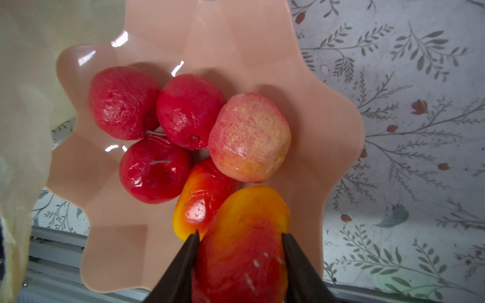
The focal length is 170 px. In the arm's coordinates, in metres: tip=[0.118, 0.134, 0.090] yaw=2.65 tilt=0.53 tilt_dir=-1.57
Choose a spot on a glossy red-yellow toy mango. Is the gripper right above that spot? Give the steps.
Glossy red-yellow toy mango: pixel (240, 268)
Where the gripper would land: (241, 245)
Offset right in the picture ~ 0.007 m
Offset up in the picture ~ 0.005 m, ignoring height (the point only appears below the landing spot because of the viewpoint)
Picture right, in the arm's axes = (cos(yaw), sin(yaw)) = (cos(2.65), sin(2.65)) = (-0.882, 0.472)
Picture up, in the arm's axes = (-sin(yaw), cos(yaw)) = (-0.472, -0.882)
Move = offset right * picture right + offset up * picture up = 0.007 * (-0.882, 0.472) + 0.005 * (-0.472, -0.882) = (-0.009, -0.001) m
New position = tip + move = (0.118, 0.134) + (-0.009, -0.001) = (0.109, 0.133) m
Length of the move = sqrt((-0.009)**2 + (-0.001)**2) = 0.009 m
Lined up (within 0.02 m)? 0.009 < 0.02, so yes
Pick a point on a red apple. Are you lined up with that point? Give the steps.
Red apple: pixel (191, 101)
Where the gripper would land: (241, 245)
Offset right in the picture ~ -0.046 m
Offset up in the picture ~ 0.083 m
Picture right, in the arm's axes = (cos(yaw), sin(yaw)) = (cos(2.65), sin(2.65)) = (-0.882, 0.472)
Picture up, in the arm's axes = (-sin(yaw), cos(yaw)) = (-0.472, -0.882)
Move = offset right * picture right + offset up * picture up = -0.046 * (-0.882, 0.472) + 0.083 * (-0.472, -0.882) = (0.001, -0.095) m
New position = tip + move = (0.118, 0.134) + (0.001, -0.095) = (0.119, 0.039) m
Length of the move = sqrt(0.001**2 + (-0.095)**2) = 0.095 m
Lined up (within 0.02 m)? 0.095 >= 0.02, so no
